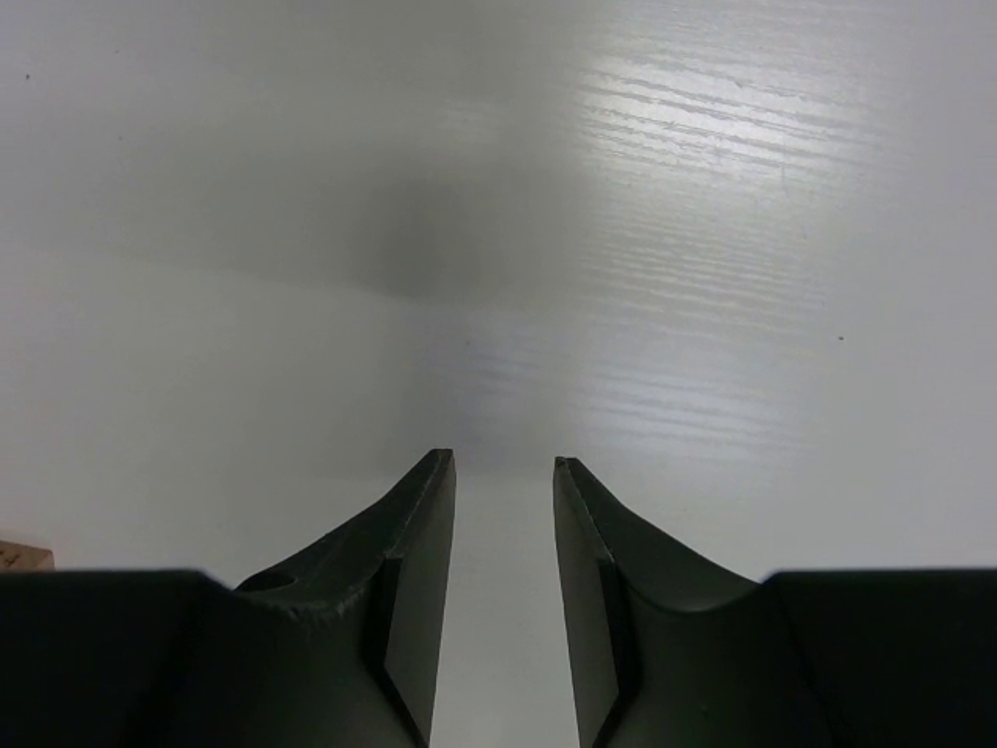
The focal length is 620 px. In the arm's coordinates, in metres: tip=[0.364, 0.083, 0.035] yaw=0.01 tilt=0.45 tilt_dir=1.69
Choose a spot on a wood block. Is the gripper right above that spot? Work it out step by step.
Wood block: pixel (16, 557)
Spot straight below the gripper: (508, 385)
Offset right in the picture ≈ -0.188 m
Offset up in the picture ≈ -0.073 m
Picture right, in the arm's axes = (cos(yaw), sin(yaw)) = (cos(0.01), sin(0.01)) = (1.000, 0.010)
Picture up, in the arm's axes = (-sin(yaw), cos(yaw)) = (-0.010, 1.000)
Move = offset right × picture right + offset up × picture up = -0.188 × (1.000, 0.010) + (-0.073) × (-0.010, 1.000) = (-0.187, -0.075) m
Target = tip + move = (0.364, 0.083) + (-0.187, -0.075) = (0.177, 0.008) m
Distance to move = √((-0.187)² + (-0.075)²) = 0.201 m
Lined up (within 0.02 m)? 0.201 ≥ 0.02, so no
